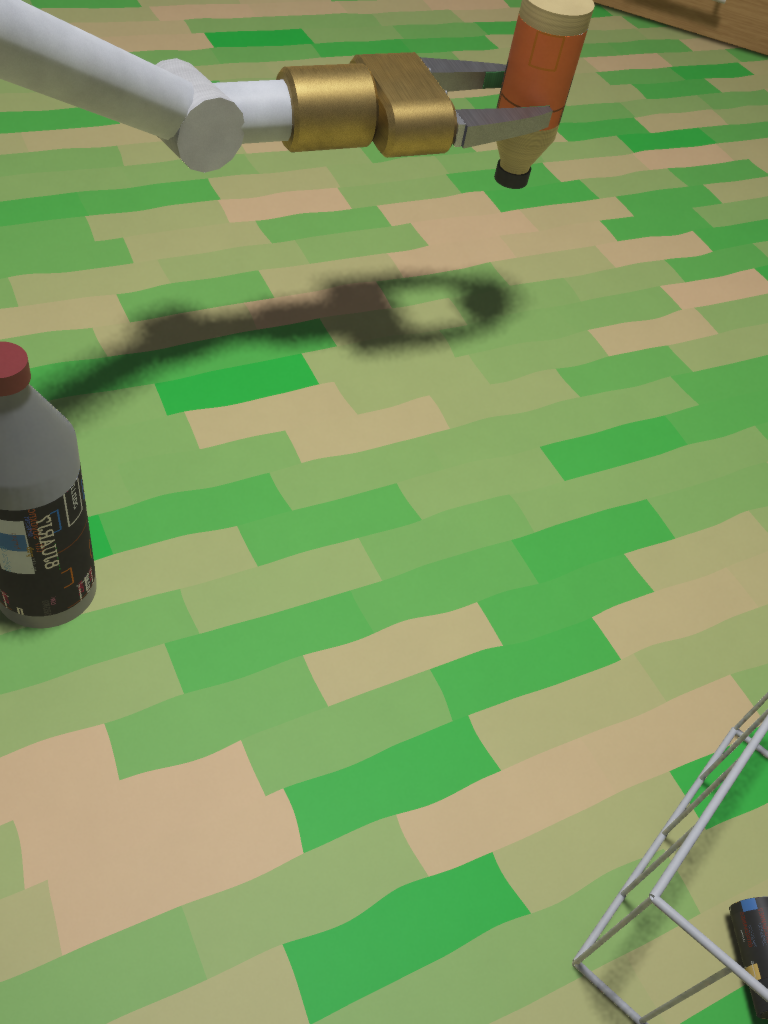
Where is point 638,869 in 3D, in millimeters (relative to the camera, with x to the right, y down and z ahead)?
(163, 229, 588)

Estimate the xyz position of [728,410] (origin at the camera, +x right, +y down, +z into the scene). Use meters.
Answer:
(0.341, -0.100, 0.909)

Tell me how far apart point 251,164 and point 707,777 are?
0.814 m

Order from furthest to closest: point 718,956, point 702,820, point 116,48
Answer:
point 116,48 > point 702,820 > point 718,956

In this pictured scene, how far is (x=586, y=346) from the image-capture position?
3.081 feet

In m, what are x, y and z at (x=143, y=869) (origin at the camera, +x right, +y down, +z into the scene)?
(-0.143, 0.213, 0.546)

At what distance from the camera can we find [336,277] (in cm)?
94.8

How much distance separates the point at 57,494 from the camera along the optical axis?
54.8 centimetres

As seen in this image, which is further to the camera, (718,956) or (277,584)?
(277,584)

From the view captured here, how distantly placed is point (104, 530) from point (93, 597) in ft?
0.204

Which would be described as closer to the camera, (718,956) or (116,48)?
(718,956)

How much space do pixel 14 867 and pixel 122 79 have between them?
18.70 inches

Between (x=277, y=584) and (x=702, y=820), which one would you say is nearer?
(x=702, y=820)

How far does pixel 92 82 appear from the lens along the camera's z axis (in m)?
0.541

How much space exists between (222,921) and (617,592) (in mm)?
389

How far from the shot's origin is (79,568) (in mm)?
615

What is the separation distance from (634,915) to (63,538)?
15.62 inches

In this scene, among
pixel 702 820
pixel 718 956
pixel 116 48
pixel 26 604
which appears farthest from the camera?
pixel 26 604

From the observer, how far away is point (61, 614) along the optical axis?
0.633m

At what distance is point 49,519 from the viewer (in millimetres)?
558

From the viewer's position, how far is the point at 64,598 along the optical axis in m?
0.622

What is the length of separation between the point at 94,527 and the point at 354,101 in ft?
1.217

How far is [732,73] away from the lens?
57.06 inches
